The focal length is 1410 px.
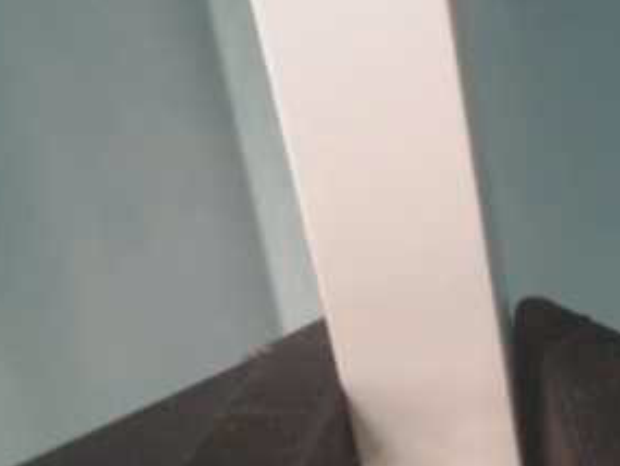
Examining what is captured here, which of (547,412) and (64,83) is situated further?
(64,83)

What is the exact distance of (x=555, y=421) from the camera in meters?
0.116

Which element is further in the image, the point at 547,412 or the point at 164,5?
the point at 164,5

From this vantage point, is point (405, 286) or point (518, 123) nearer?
point (405, 286)

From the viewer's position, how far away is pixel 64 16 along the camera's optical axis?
0.325 meters

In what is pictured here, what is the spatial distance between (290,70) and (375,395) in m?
0.029

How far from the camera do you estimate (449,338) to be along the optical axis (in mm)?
115

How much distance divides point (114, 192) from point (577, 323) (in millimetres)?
219

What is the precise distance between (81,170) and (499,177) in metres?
0.099

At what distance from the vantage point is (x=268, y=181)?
1.116 feet

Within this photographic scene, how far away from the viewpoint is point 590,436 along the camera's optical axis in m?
0.105

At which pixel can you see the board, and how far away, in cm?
(351, 46), 10.5 cm

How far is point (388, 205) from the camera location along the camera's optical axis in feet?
0.363

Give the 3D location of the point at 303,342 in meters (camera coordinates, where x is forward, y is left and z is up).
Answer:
(0.133, 0.001, -0.010)

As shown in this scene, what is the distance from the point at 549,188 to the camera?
336 millimetres

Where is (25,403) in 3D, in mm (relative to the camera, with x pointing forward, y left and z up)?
(372, 73, -44)

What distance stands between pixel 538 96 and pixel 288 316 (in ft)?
0.277

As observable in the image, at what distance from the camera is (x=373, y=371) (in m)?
0.117
